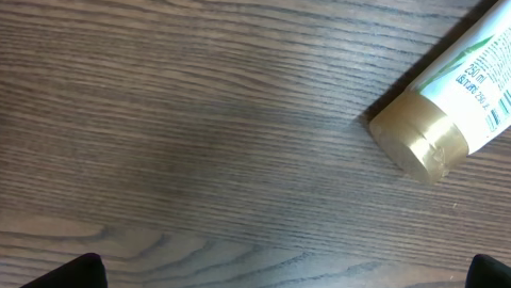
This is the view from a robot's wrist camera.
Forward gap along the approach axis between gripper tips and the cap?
About 8.6 centimetres.

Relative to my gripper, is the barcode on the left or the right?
Right.

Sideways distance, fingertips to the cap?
6.8 centimetres to the right.

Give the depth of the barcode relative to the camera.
About 17.2 centimetres.

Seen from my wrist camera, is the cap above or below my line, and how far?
0.5 centimetres up.

